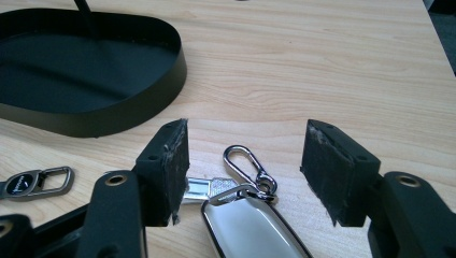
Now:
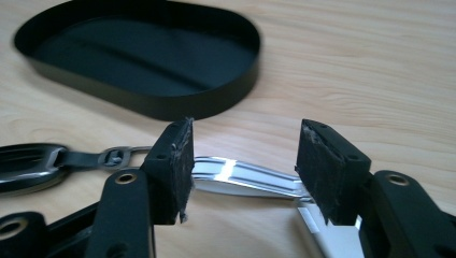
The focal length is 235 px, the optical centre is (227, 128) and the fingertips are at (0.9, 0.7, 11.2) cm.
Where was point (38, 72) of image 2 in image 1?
out of view
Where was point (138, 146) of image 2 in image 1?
[51, 168]
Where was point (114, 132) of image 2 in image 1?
[27, 156]
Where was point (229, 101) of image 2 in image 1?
[154, 109]
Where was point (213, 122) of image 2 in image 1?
[135, 132]
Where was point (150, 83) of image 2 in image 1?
[72, 99]
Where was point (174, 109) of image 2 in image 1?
[95, 123]
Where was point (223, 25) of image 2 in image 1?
[149, 32]
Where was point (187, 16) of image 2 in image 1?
[113, 26]
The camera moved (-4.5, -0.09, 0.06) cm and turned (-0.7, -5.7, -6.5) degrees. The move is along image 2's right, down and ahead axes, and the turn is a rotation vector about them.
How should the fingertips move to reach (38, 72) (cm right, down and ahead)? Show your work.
Match in image 1: out of view, so can't triangulate
Depth by eye: about 25.1 cm
Right of the camera: about -20.5 cm
Down from the camera: about -6.1 cm
Offset = (right, down, depth) - fingertips = (-20.5, -6.1, 25.1) - (0.9, 0.7, 11.2) = (-21.4, -6.8, 13.9) cm
Is that point where the fingertips would close? no
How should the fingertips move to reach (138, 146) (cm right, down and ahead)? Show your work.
Match in image 1: (51, 168)
Lens distortion: small
Without the rotation = (51, 168) rotated by (0.7, 5.7, 6.5) degrees = (82, 145)
Parallax in x = 82 - 138 = -56 px
Pixels from centre = 82 - 227 = -145 px
Depth = (focal length * move right - pixels from centre * move ahead) / parallax = (235 * (-4.5) - (-145) * 0.06) / (-56) = (-1057.5 - (-8.7)) / (-56) = -1048.8 / (-56) = 18.7 cm
Right of the camera = (x - centre x) * depth / focal length = (138 - 227) * 18.7 / 235 = -7.1 cm
Down from the camera = (y - centre y) * depth / focal length = (146 - 128) * 18.7 / 235 = 1.4 cm
Offset = (right, down, depth) - fingertips = (-7.1, 1.4, 18.7) - (0.9, 0.7, 11.2) = (-8.0, 0.7, 7.5) cm
Is that point where the fingertips would close? no
